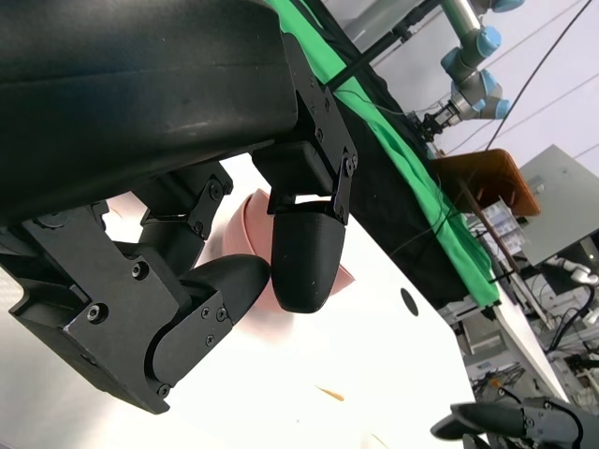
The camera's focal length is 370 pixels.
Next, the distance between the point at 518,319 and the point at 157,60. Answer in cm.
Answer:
181.7 centimeters
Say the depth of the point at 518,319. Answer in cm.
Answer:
156.3 centimeters
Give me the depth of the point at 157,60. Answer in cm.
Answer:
6.4 centimeters
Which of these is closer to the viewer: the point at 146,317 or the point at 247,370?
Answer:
the point at 146,317
